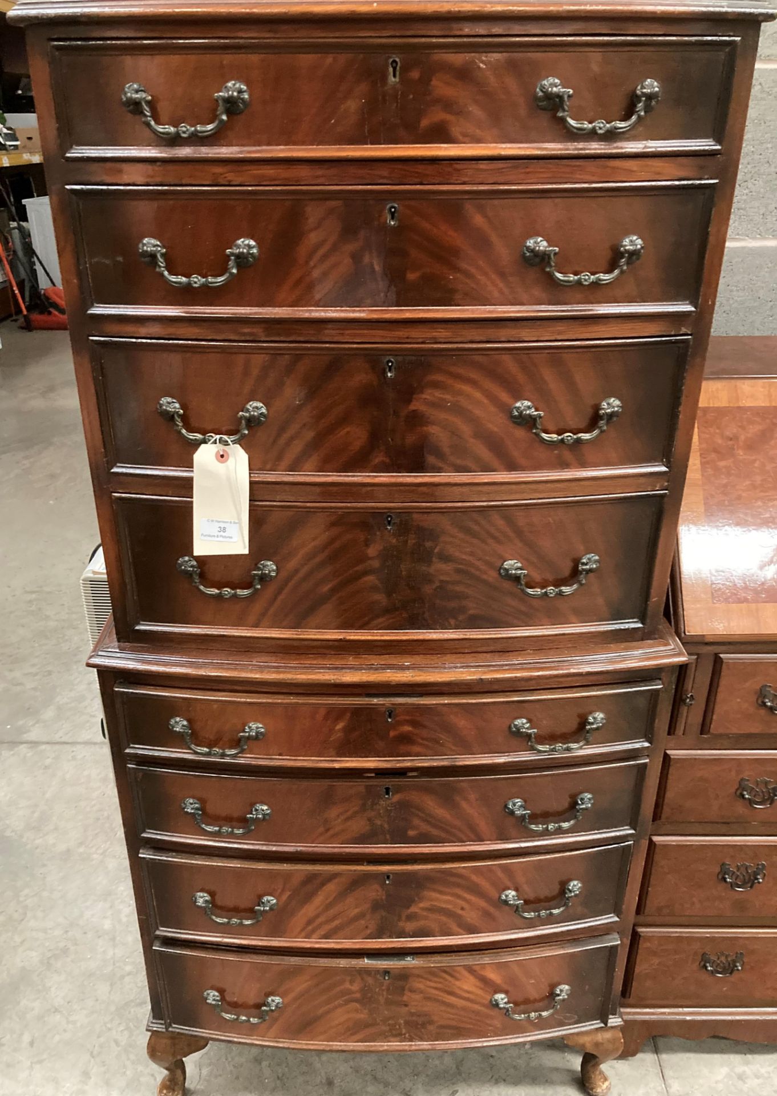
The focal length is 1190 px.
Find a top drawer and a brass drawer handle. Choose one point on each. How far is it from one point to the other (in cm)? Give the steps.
Top drawer: at (393, 97), depth ≈ 109.6 cm
Brass drawer handle: at (598, 127), depth ≈ 110.8 cm
Offset across the image ≈ 19.2 cm
Depth offset = 110.8 - 109.6 = 1.2 cm
Total distance = sqrt(offset across the image^2 + depth offset^2) = sqrt(19.2^2 + 1.2^2) = 19.2 cm
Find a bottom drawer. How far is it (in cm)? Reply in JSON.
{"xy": [388, 995], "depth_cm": 151.1}
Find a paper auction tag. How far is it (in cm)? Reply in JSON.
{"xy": [221, 500], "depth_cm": 124.5}
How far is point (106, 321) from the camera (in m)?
1.186
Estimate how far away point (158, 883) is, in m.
1.464
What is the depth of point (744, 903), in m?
1.542
